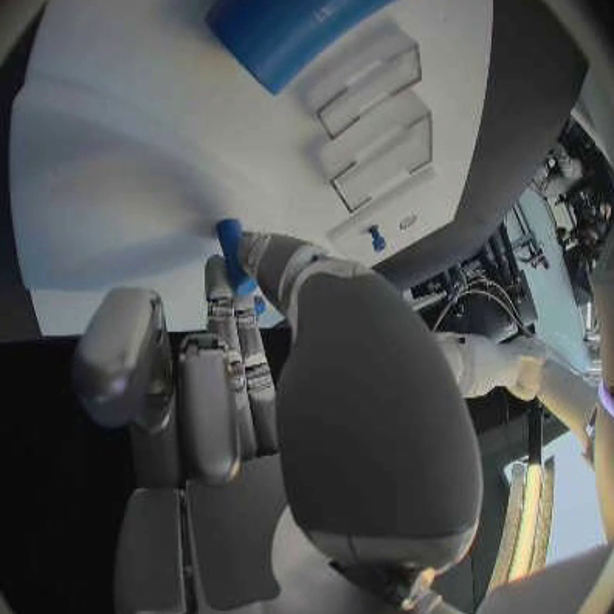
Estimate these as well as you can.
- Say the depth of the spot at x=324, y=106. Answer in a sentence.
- It's 8 cm away.
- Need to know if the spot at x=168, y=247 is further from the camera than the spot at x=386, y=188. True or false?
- false
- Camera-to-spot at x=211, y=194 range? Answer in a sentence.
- The spot at x=211, y=194 sits about 11 cm away.
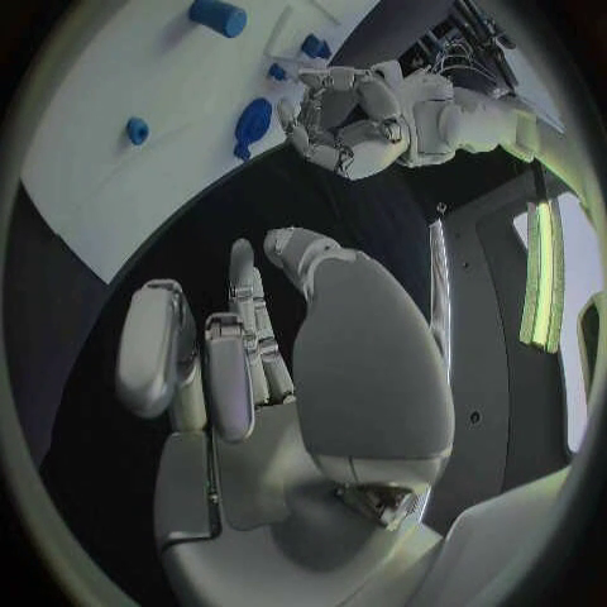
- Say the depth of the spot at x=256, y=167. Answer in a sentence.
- It's 29 cm away.
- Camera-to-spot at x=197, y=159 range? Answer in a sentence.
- The spot at x=197, y=159 sits about 16 cm away.
